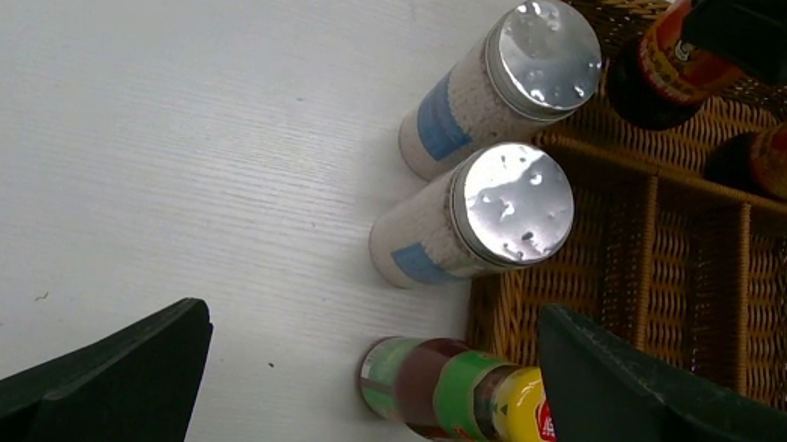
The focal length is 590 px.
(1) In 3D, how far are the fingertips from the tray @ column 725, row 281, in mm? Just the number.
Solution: 379
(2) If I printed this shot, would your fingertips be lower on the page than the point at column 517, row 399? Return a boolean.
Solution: False
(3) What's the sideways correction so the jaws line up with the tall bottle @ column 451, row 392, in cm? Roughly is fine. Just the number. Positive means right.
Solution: 3
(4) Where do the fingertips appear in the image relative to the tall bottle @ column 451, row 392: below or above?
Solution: Above
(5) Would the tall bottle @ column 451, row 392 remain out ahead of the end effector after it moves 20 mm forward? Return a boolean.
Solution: True
